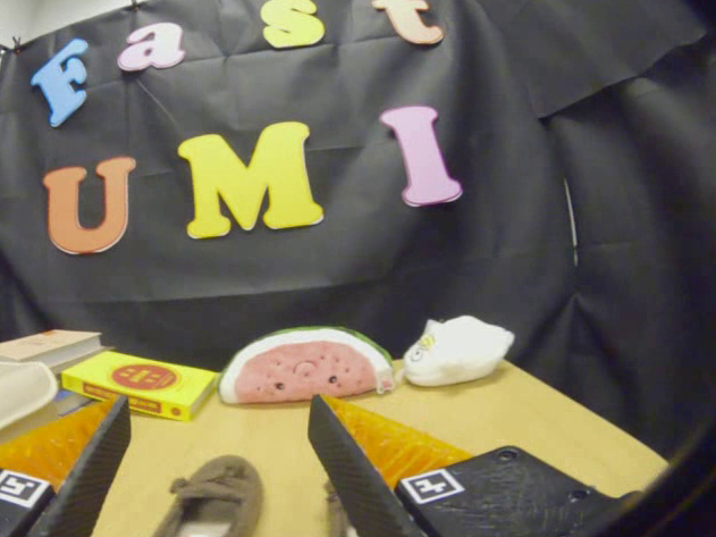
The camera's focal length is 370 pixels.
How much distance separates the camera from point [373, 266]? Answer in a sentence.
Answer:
The camera is 918 millimetres from point [373, 266].
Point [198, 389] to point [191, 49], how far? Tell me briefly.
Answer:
1084 millimetres or so.
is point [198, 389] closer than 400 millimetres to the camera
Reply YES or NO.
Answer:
NO
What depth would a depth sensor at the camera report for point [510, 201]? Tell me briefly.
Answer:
About 933 millimetres from the camera.
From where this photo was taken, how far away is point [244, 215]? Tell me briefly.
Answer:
Maybe 885 millimetres.
